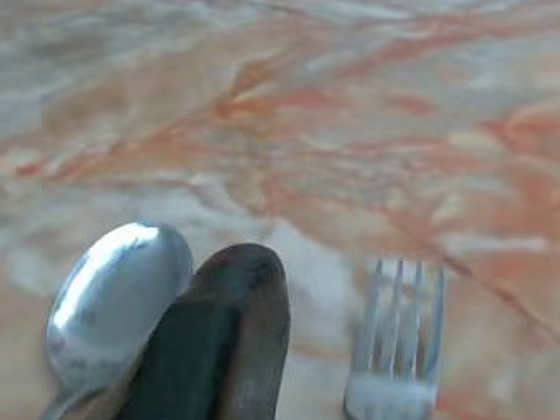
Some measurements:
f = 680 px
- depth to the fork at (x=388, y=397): 18 centimeters
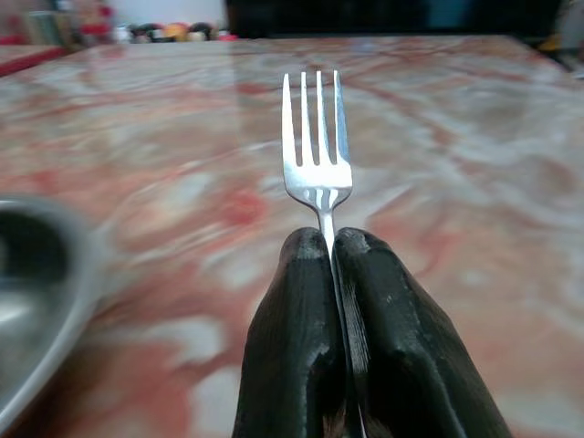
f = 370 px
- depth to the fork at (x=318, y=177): 13 centimeters
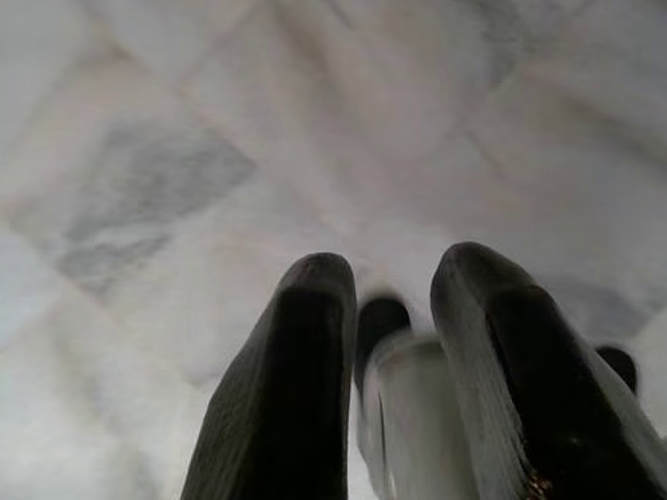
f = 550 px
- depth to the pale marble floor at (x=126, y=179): 67 centimeters
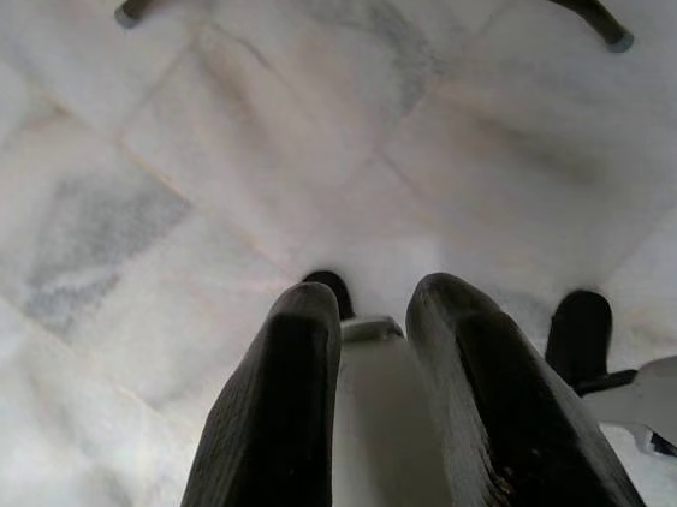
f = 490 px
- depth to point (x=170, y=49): 65 centimeters
